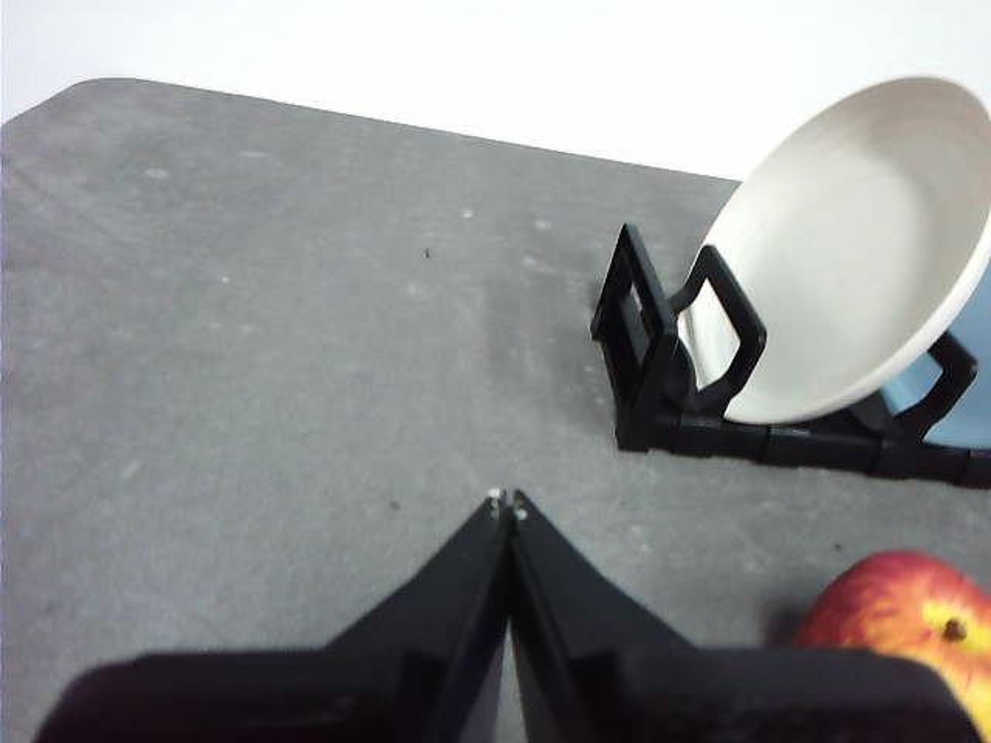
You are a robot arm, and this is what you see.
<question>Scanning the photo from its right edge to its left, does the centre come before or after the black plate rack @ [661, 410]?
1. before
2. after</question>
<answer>2.</answer>
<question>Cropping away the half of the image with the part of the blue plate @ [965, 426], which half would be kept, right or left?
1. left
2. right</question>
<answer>1.</answer>
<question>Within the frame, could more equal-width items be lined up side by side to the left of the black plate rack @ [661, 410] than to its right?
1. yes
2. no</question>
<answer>1.</answer>
